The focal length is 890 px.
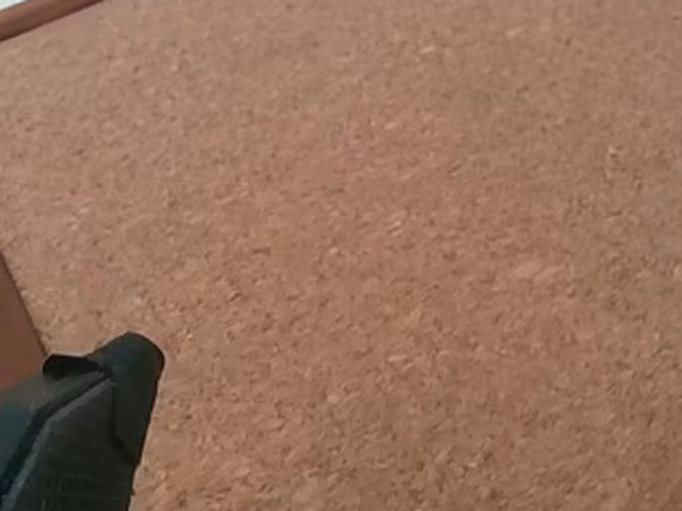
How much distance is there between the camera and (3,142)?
25.6 cm

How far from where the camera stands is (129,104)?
10.22 inches

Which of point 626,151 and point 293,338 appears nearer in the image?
point 293,338

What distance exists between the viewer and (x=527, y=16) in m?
0.257

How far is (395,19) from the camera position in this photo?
0.269m

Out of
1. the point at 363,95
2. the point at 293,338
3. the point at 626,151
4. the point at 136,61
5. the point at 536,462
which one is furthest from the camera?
the point at 136,61

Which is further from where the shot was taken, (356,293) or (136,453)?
(356,293)

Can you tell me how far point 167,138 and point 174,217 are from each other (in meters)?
0.035

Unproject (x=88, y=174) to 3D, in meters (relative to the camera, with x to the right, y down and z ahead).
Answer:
(-0.067, -0.021, 0.238)

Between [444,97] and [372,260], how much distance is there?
6.2 cm

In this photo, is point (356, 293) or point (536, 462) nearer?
point (536, 462)

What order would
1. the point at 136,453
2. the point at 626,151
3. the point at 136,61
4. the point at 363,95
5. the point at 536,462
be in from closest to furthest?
1. the point at 136,453
2. the point at 536,462
3. the point at 626,151
4. the point at 363,95
5. the point at 136,61

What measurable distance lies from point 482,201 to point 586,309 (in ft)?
0.133

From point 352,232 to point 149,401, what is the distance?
103 millimetres

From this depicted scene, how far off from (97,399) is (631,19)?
8.17 inches

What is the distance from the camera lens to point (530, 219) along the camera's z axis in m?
0.195

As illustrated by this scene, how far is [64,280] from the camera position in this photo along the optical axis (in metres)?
0.208

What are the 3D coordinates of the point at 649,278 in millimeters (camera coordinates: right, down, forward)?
(63, 5, 176)

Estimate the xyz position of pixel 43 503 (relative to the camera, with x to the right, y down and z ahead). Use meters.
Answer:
(-0.025, 0.021, 0.074)

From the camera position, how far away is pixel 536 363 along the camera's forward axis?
166mm

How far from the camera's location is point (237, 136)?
238mm

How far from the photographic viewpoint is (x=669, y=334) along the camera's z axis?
0.165 metres

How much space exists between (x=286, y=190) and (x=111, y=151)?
2.22 inches
